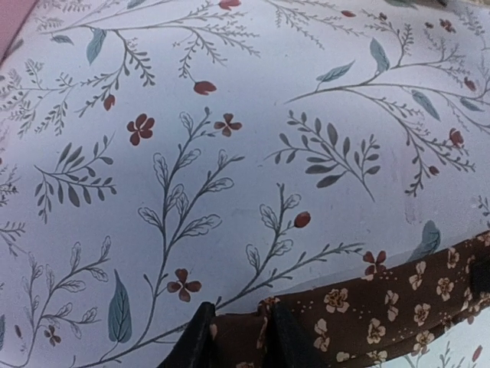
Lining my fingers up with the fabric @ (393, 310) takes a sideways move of 6.2cm right.
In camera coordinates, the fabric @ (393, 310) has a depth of 8.7cm.
